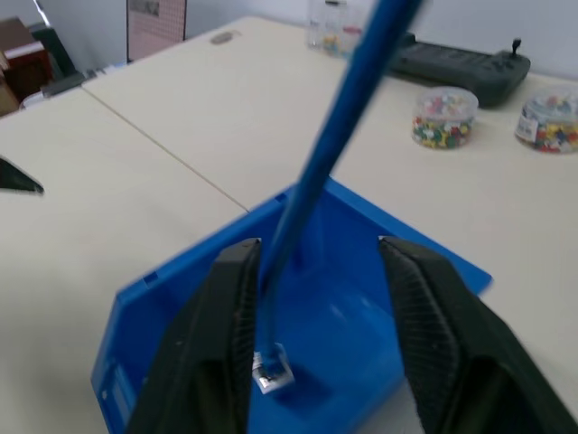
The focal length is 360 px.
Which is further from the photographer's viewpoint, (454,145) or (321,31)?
(321,31)

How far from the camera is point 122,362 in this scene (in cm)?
19.2

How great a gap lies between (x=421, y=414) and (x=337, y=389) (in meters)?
0.142

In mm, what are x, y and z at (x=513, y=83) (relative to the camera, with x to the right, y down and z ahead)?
(259, -150, 397)

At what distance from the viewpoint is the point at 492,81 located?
391 millimetres

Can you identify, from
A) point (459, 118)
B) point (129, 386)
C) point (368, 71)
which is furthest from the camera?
point (459, 118)

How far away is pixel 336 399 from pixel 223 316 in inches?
6.40

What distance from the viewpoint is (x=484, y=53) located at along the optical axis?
0.439m

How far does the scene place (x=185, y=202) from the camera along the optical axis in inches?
13.93

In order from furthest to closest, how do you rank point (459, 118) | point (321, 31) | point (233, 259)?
point (321, 31) > point (459, 118) > point (233, 259)

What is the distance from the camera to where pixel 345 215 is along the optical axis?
0.703 ft

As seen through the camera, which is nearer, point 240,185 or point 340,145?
point 340,145

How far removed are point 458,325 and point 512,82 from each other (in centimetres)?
43.7

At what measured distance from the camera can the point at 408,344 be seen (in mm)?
79

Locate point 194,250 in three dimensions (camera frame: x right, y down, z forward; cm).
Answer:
(-4.9, 1.9, 19.7)

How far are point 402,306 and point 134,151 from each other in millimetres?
425

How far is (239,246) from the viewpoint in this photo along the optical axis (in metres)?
0.093

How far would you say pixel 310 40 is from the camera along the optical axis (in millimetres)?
582

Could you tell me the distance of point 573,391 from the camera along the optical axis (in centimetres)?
19.2

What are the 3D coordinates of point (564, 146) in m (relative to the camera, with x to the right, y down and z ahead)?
(0.272, -0.069, 0.341)

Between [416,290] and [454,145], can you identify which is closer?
[416,290]

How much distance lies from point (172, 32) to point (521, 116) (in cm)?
81.9
